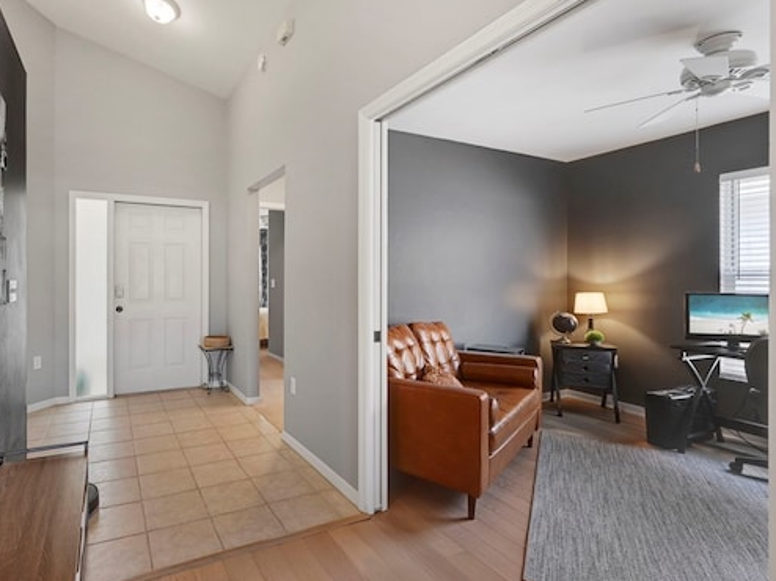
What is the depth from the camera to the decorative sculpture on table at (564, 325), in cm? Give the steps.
Opposite edges: (564, 311), (564, 342)
Real size parallel to the image plane ≈ 31.1 cm
Size in the image = 342 - 311 = 31 px
Focal length ≈ 420 px
Depth = focal length × real size / size in the image = 420 × 31.1 / 31 = 421.4 cm
